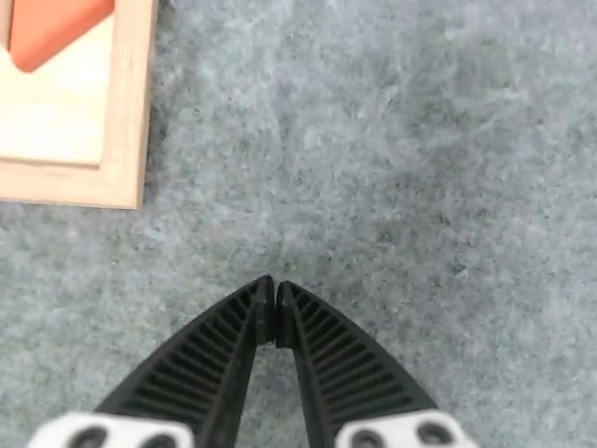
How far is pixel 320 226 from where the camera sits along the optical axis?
0.465 feet

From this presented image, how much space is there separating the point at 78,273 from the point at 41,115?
0.159ft

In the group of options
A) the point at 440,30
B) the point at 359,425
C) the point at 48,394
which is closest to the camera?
the point at 359,425

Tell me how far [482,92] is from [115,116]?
0.126m

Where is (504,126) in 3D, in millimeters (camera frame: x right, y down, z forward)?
(77, -34, 156)

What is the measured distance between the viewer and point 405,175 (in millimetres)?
148

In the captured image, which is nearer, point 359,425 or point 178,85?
point 359,425

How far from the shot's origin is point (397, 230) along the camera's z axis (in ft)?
0.481

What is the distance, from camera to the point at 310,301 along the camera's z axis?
4.61 inches

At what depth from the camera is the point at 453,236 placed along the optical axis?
151 millimetres

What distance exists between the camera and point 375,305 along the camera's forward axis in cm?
14.4

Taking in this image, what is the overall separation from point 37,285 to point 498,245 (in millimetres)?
153

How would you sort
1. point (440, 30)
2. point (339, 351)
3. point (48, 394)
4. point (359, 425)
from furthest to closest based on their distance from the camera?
point (440, 30) > point (48, 394) > point (339, 351) > point (359, 425)

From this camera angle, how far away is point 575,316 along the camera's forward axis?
0.519 ft

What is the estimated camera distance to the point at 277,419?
0.137 meters

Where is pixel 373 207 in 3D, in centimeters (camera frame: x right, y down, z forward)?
(2.7, -0.4, 14.5)

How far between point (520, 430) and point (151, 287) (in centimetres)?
13.9

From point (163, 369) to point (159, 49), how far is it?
0.097m

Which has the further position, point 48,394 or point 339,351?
point 48,394

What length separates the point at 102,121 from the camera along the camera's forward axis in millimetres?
129

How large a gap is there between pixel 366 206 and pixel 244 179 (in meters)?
0.042

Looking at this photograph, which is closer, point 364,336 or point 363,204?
point 364,336

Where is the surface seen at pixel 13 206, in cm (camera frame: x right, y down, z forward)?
(-8.3, -0.4, 12.6)
